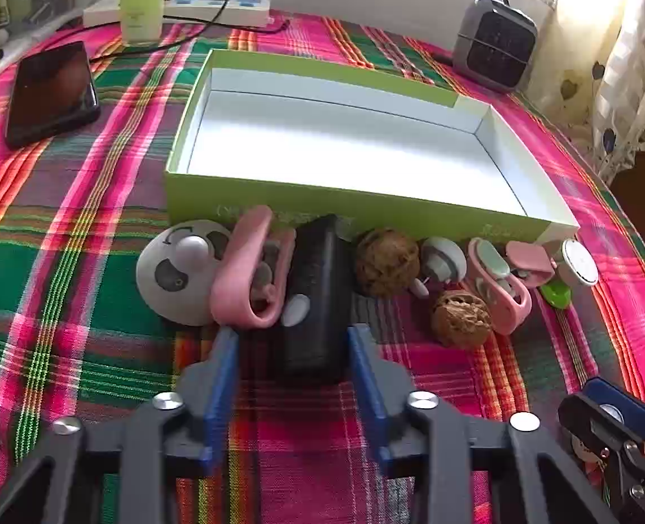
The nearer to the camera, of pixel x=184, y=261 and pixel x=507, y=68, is pixel x=184, y=261.
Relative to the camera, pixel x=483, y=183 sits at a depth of 24.0 cm.
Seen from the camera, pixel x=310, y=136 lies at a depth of 21.8 cm.
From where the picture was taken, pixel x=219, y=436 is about 7.5 cm away.
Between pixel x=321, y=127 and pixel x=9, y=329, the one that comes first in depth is pixel x=9, y=329.
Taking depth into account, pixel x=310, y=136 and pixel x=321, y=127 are 1.6 cm apart.
